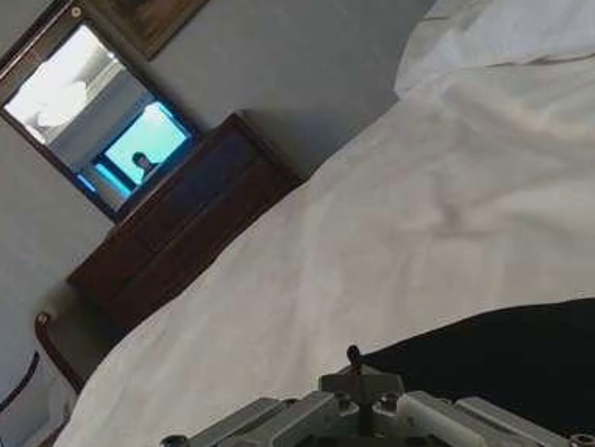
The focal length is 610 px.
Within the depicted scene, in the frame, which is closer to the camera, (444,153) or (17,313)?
(444,153)

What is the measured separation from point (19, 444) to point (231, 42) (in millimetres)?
2595

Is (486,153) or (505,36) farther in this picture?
(505,36)

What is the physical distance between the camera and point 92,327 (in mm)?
3148

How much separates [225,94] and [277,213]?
7.050 feet

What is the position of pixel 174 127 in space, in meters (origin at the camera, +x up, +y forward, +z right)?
(0.506, 3.300, -0.649)

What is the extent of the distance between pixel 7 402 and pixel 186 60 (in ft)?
7.259

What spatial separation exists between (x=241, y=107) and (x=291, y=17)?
0.529 m

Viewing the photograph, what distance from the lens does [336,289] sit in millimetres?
577

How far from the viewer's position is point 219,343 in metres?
0.770

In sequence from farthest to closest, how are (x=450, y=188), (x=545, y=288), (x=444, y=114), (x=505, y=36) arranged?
(x=444, y=114), (x=505, y=36), (x=450, y=188), (x=545, y=288)

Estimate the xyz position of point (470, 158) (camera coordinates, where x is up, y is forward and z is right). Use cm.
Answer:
(6.3, 59.2, 16.9)

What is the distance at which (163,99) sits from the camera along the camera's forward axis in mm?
3269

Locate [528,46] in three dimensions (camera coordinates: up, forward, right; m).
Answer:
(0.197, 0.673, 0.257)

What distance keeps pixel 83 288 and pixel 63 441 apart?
1.980 meters

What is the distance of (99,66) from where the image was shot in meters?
3.234

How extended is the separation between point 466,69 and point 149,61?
263.3 centimetres

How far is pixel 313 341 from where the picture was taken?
532mm

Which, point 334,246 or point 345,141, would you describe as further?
point 345,141

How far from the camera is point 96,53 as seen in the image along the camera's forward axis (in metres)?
3.221

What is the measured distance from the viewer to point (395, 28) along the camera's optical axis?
324.4 cm

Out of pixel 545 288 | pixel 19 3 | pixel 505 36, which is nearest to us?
pixel 545 288

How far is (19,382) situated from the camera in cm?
360.6
